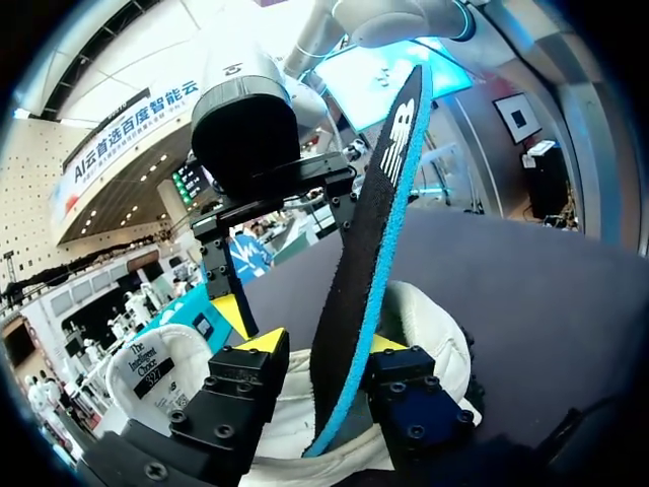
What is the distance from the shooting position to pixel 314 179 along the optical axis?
152mm

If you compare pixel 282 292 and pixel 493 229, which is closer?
pixel 493 229

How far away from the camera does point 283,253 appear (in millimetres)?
1071

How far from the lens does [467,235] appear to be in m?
0.320

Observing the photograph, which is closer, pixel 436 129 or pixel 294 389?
pixel 294 389

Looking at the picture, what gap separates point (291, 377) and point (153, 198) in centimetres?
862.8

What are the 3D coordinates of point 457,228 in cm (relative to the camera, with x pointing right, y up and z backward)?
(27.0, 4.0, -36.5)

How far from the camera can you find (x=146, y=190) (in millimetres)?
5491

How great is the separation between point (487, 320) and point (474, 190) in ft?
7.182

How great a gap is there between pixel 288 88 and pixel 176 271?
771.9 centimetres

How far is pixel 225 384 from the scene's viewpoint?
0.066m

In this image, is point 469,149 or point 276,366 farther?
point 469,149

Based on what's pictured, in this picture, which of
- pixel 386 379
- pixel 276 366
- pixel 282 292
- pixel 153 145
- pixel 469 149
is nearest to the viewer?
pixel 386 379

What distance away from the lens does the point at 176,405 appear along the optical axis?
0.082 metres

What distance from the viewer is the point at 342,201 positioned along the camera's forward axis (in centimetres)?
15.6

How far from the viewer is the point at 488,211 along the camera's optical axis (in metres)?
1.496

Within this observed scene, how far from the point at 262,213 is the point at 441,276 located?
10.15 inches

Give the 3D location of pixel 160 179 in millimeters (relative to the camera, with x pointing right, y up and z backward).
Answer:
(-5976, 2576, -5973)

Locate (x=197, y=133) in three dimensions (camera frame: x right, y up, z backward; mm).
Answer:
(-69, 64, -91)

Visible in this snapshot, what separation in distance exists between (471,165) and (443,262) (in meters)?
1.722

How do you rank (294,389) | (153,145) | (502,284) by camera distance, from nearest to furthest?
(294,389)
(502,284)
(153,145)

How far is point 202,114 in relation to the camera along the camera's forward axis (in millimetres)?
86

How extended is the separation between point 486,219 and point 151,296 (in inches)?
257.53
